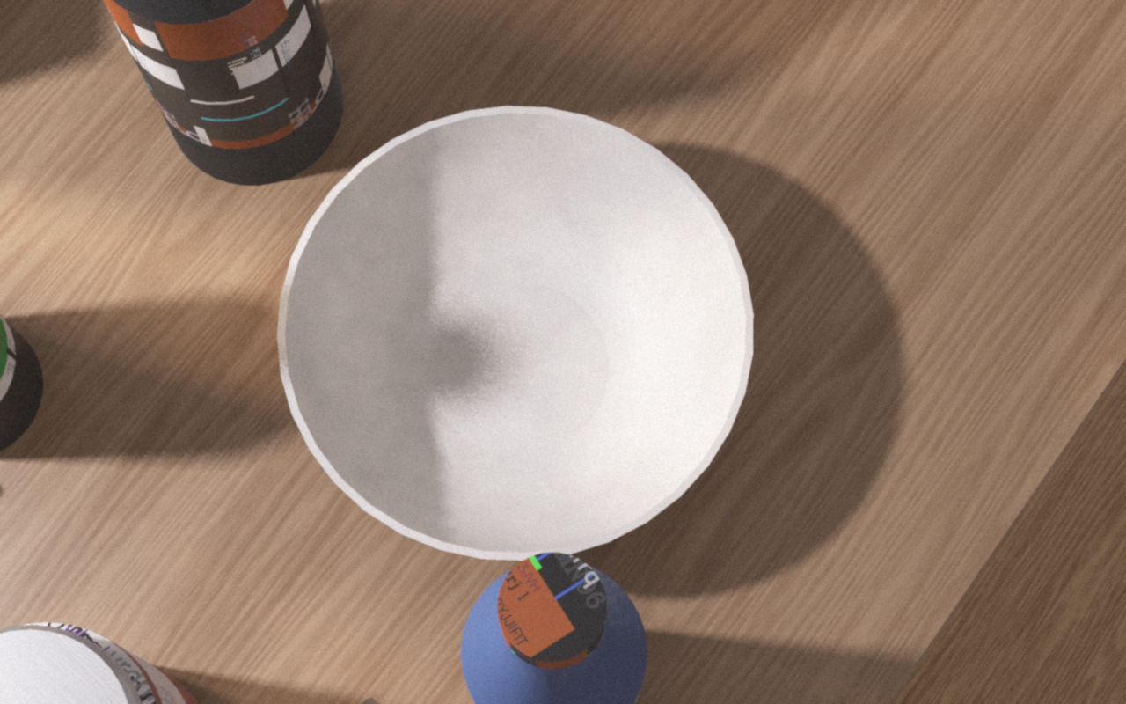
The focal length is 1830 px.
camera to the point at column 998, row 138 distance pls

~0.788m.

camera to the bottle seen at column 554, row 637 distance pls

~0.496m.

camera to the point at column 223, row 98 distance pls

~0.697m.

